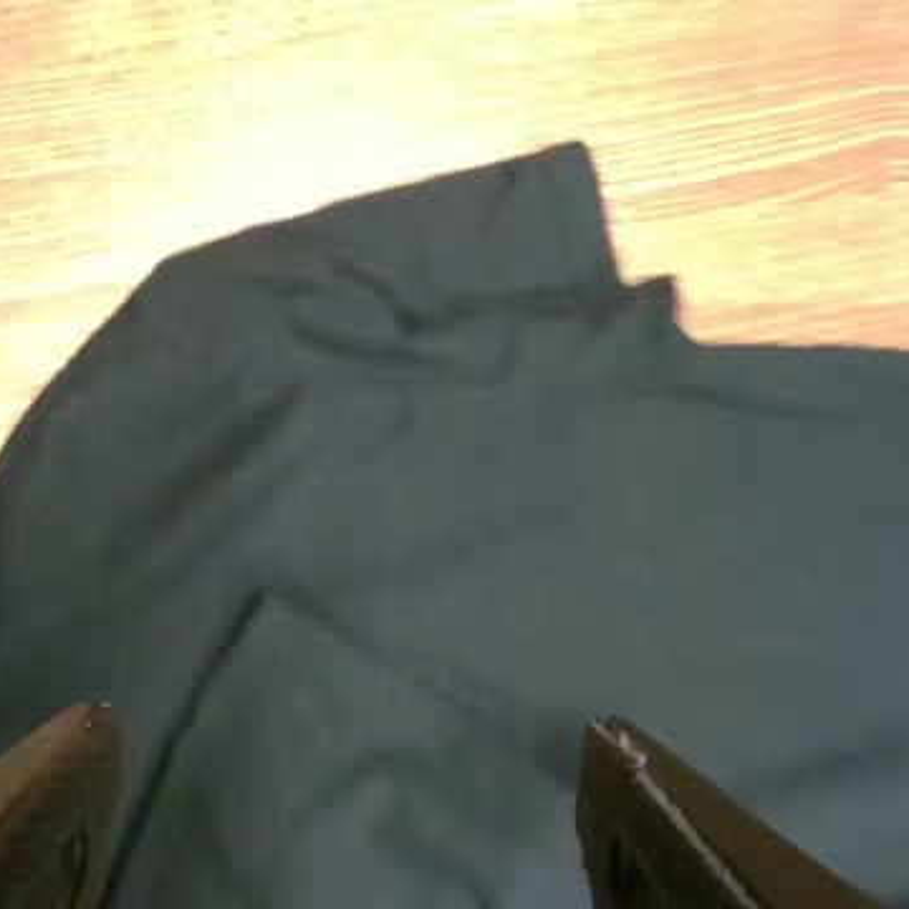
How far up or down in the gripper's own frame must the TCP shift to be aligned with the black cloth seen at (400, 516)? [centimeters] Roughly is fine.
Down 7 centimeters.

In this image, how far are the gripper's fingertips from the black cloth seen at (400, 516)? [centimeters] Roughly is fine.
19 centimeters.

